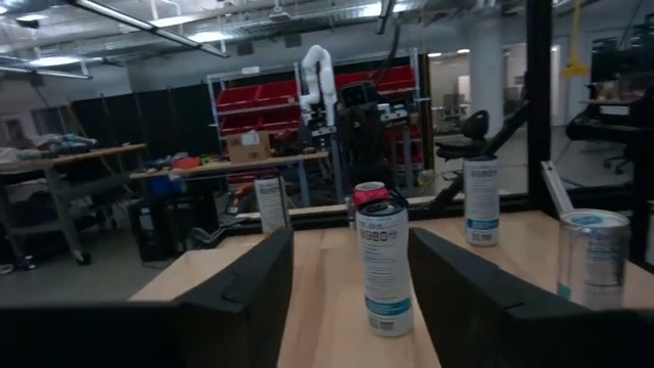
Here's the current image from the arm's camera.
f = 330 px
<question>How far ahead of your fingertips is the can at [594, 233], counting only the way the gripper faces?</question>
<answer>177 mm.</answer>
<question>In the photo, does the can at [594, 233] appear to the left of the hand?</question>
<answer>No.</answer>
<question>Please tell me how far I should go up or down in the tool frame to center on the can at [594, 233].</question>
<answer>Down by 90 mm.</answer>
